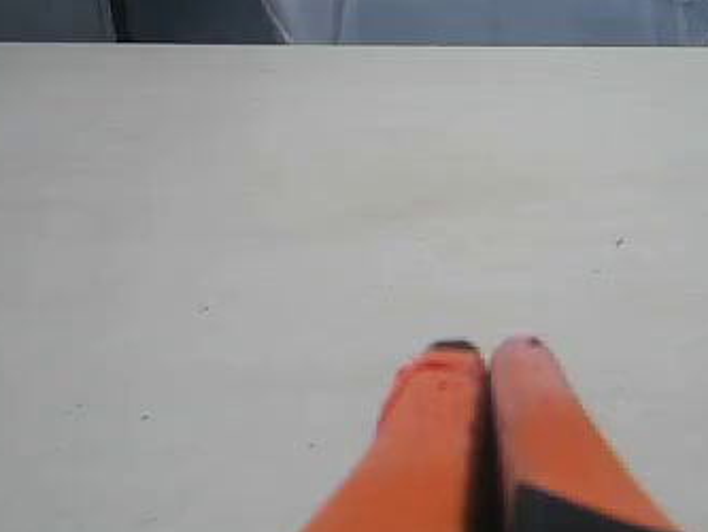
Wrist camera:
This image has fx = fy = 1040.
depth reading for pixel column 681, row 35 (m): 0.73
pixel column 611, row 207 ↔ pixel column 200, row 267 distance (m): 0.19
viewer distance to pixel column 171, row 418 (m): 0.40
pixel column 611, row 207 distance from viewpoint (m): 0.50
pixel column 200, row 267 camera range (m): 0.47
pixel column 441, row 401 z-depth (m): 0.10
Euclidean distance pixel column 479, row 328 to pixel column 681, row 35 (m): 0.41
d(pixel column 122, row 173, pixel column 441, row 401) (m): 0.47
